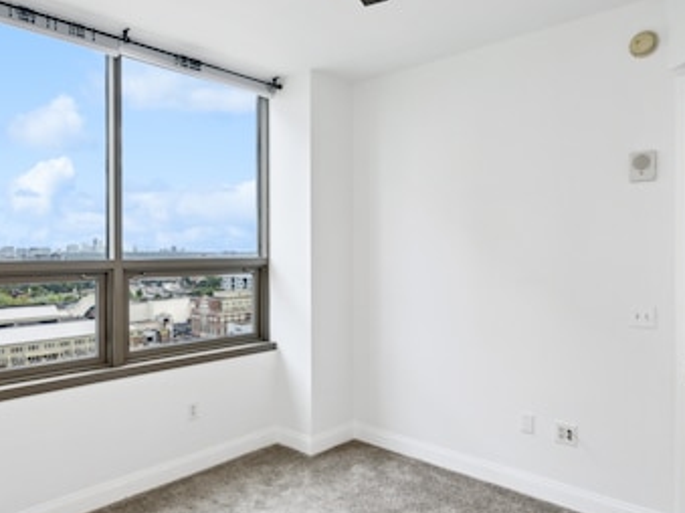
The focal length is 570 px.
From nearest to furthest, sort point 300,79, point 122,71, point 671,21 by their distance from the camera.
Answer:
point 671,21 < point 122,71 < point 300,79

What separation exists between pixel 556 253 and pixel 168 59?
248 cm

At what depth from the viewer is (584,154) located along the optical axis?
305 cm

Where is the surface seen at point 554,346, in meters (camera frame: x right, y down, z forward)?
(1.15, 0.49, 3.17)

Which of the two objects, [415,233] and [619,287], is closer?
[619,287]

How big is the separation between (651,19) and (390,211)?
1811 mm

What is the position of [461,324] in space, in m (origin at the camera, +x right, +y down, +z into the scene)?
(0.73, 0.42, 3.56)

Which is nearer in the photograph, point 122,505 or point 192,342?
point 122,505

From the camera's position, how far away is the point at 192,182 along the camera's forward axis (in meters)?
3.65

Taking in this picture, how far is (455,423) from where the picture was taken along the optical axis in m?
3.60

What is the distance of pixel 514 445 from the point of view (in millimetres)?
3338

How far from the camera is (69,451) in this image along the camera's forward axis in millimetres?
2907

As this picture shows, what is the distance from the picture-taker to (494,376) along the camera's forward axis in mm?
3423

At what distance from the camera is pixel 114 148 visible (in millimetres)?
3201

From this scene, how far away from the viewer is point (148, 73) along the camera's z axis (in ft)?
11.1

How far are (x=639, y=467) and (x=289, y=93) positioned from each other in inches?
119

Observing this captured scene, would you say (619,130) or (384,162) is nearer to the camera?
(619,130)

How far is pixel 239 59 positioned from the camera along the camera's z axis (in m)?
3.56

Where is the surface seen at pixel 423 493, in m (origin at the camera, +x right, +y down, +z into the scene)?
(0.45, 1.34, 3.25)

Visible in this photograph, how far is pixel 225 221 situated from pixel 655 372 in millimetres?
2666

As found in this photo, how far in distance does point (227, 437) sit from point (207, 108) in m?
2.16

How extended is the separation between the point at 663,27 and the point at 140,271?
3.03m

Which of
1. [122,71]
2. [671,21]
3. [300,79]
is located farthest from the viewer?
[300,79]
